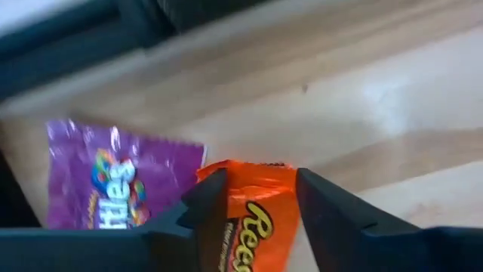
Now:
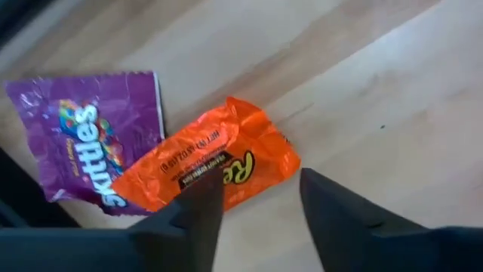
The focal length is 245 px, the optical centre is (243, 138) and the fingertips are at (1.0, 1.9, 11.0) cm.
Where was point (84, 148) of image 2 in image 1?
[108, 205]
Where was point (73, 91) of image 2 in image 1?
[116, 142]
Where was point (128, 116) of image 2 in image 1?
[166, 184]
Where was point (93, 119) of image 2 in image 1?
[128, 179]
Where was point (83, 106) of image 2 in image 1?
[121, 161]
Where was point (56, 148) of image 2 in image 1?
[77, 196]
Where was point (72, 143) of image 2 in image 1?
[97, 197]
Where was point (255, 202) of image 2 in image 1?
out of view
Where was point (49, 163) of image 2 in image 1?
[63, 207]
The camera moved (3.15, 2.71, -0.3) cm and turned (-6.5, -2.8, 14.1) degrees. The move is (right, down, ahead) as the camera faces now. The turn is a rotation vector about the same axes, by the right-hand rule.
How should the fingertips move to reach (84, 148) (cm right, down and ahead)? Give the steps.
Match in image 1: (108, 205)
Lens distortion: small
With the camera's turn undone = (108, 205) rotated by (6.5, 2.8, -14.1) degrees = (143, 202)
Disparity in x = 143 - 84 = 59 px
Pixels from centre = 143 - 243 = -100 px
Depth = (focal length * move right - pixels from centre * move ahead) / disparity = (245 * 3.15 - (-100) * (-0.3)) / 59 = (771.75 - 30) / 59 = 741.75 / 59 = 12.6 cm
Right of the camera = (x - centre x) * depth / focal length = (84 - 243) * 12.6 / 245 = -8.2 cm
Down from the camera = (y - centre y) * depth / focal length = (148 - 138) * 12.6 / 245 = 0.5 cm
Offset = (right, down, depth) - fingertips = (-8.2, 0.5, 12.6) - (1.0, 1.9, 11.0) = (-9.2, -1.4, 1.6) cm
Between the fingers? no
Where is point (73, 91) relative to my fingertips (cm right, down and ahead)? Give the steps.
Match in image 1: (116, 142)
Lens distortion: small
With the camera's turn undone = (116, 142) rotated by (6.5, 2.8, -14.1) degrees = (132, 143)
Disparity in x = 132 - 73 = 59 px
Pixels from centre = 132 - 243 = -111 px
Depth = (focal length * move right - pixels from centre * move ahead) / disparity = (245 * 3.15 - (-111) * (-0.3)) / 59 = (771.75 - 33.3) / 59 = 738.45 / 59 = 12.5 cm
Right of the camera = (x - centre x) * depth / focal length = (73 - 243) * 12.5 / 245 = -8.7 cm
Down from the camera = (y - centre y) * depth / focal length = (91 - 138) * 12.5 / 245 = -2.4 cm
Offset = (right, down, depth) - fingertips = (-8.7, -2.4, 12.5) - (1.0, 1.9, 11.0) = (-9.7, -4.3, 1.5) cm
Between the fingers? no
